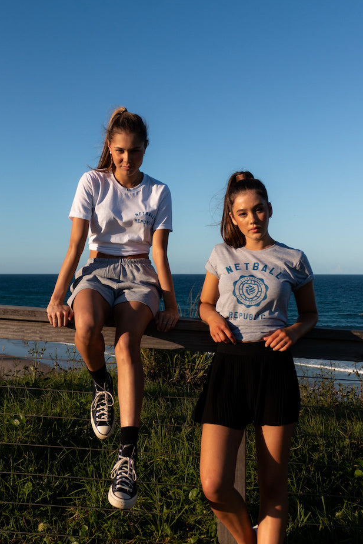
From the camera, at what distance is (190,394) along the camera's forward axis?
16.6ft

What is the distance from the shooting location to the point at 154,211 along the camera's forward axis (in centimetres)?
255

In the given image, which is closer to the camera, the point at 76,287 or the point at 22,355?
the point at 76,287

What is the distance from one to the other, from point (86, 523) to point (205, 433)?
102 cm

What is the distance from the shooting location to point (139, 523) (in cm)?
248

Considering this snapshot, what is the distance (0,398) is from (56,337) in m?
2.24

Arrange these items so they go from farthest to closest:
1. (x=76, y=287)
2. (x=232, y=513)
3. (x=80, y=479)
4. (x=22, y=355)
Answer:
(x=22, y=355) → (x=80, y=479) → (x=76, y=287) → (x=232, y=513)

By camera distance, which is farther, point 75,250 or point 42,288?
point 42,288

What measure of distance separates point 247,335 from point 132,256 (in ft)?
2.72

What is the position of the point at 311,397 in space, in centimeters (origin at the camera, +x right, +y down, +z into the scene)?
(140, 135, 501)

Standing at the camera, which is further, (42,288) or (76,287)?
(42,288)

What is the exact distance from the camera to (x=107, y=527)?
2418 millimetres

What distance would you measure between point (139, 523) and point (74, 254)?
1.48m

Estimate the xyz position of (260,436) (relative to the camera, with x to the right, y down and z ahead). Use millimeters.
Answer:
(336, 698, 1975)

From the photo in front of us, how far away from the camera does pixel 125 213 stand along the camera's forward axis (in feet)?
8.28

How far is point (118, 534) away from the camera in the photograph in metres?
2.41

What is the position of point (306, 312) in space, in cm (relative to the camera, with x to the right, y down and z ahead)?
(57, 19, 217)

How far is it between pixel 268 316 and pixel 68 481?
175 cm

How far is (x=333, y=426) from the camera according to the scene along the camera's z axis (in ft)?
12.7

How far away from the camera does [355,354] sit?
226cm

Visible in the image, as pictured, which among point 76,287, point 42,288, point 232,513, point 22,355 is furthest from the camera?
point 42,288

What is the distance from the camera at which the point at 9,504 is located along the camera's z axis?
2623 millimetres

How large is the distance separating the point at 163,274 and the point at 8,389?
8.93 ft
